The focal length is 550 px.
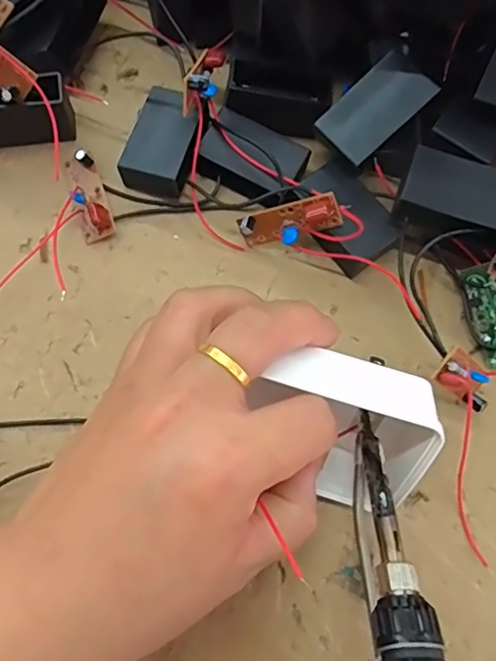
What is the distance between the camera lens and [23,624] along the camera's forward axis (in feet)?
0.506

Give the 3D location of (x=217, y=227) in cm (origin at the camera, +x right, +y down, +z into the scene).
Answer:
(-1.5, -4.9, 25.6)

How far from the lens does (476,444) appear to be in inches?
9.46

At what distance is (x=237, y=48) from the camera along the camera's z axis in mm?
267

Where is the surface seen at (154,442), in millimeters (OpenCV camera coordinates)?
(-27, 31, 156)

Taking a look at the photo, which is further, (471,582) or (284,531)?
(471,582)

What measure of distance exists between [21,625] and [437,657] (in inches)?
4.56

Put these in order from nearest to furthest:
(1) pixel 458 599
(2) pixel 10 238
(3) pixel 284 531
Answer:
(3) pixel 284 531, (1) pixel 458 599, (2) pixel 10 238

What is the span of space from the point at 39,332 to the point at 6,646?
12.2 centimetres

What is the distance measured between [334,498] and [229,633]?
63 millimetres

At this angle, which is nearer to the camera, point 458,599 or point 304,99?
point 458,599

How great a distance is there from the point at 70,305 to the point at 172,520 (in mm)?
124

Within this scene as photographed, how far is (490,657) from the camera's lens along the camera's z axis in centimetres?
21.8

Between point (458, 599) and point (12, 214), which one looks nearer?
point (458, 599)

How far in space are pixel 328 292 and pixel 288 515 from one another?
104mm

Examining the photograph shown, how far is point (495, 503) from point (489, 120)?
0.163 m

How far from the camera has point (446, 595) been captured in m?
0.221

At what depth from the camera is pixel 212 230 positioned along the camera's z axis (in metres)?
0.256

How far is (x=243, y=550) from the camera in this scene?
17.4 cm

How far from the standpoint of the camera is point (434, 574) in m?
0.222

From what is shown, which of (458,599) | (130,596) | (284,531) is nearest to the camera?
(130,596)

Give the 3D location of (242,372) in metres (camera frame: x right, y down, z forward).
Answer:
(-0.002, 0.013, 0.168)

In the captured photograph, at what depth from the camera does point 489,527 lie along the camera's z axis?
230 millimetres
